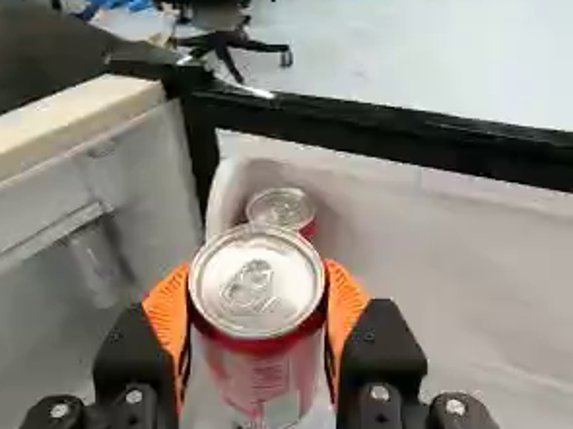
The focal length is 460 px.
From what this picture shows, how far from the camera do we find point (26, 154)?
30.4 centimetres

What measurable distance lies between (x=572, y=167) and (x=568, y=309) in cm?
10.7

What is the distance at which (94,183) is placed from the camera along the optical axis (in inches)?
17.87

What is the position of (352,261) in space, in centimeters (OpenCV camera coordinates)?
(5.2, 3.7, 37.5)

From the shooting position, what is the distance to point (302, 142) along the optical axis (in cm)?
34.9

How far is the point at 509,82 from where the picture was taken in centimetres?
208.6

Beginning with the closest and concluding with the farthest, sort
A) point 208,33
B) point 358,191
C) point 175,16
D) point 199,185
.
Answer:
point 358,191 → point 199,185 → point 208,33 → point 175,16

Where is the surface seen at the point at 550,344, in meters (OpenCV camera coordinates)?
(0.193, 0.095, 0.356)

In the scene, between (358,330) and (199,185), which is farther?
(199,185)

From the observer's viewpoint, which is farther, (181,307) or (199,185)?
(199,185)

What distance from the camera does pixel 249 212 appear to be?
0.356 metres

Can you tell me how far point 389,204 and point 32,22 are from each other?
42.7 cm

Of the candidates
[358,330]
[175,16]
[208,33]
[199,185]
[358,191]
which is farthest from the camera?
[175,16]

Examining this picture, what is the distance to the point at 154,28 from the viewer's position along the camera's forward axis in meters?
2.650

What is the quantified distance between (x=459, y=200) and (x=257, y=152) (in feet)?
0.490

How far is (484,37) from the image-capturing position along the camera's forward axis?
8.048 ft

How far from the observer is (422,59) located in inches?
89.56

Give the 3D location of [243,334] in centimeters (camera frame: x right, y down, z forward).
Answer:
(-1.6, 4.3, 16.8)

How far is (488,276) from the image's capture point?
1.136 feet

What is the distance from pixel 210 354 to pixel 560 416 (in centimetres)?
33.1

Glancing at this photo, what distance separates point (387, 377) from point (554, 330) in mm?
271

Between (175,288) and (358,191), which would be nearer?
(175,288)

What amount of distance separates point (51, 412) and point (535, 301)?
0.329 metres
